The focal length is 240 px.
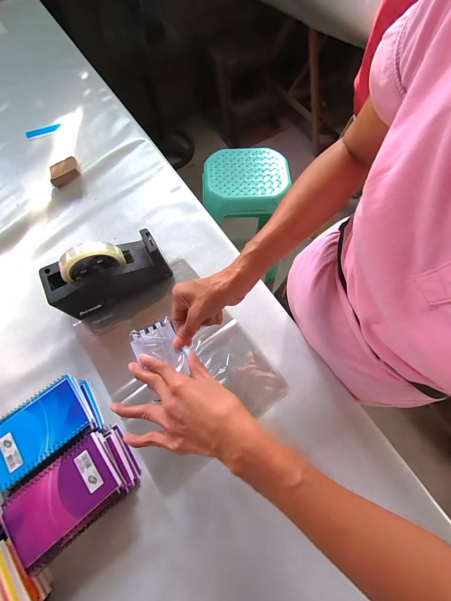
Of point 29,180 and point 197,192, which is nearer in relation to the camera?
point 29,180

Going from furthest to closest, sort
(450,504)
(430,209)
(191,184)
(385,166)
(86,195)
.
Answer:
(191,184) > (450,504) > (86,195) > (385,166) > (430,209)

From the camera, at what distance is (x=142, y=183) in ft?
2.026

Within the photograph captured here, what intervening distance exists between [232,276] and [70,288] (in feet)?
0.949

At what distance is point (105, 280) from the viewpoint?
0.416m

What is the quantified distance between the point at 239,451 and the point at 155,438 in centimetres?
10.1

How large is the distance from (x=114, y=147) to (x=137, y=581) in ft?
2.880

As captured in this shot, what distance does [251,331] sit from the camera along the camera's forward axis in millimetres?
462

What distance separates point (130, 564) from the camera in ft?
1.134

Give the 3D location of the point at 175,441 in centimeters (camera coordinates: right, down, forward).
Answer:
(-5.1, 14.4, 24.7)

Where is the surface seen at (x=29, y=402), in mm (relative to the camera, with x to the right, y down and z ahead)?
(-302, 156, 372)

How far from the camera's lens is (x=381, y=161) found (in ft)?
0.600

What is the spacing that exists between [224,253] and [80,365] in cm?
35.6

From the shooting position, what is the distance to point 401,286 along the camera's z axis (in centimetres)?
20.2

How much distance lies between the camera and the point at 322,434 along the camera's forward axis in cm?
39.6

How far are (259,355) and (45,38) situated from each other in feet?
4.121

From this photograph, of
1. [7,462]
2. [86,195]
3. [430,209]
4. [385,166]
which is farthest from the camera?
[86,195]

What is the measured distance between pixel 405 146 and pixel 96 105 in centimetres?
88.3

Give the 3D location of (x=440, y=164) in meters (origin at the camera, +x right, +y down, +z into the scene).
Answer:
(0.129, -0.082, 0.145)

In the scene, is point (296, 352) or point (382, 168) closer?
point (382, 168)

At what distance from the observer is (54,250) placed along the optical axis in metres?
0.533

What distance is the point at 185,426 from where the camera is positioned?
240 mm

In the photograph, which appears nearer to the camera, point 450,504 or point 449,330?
point 449,330
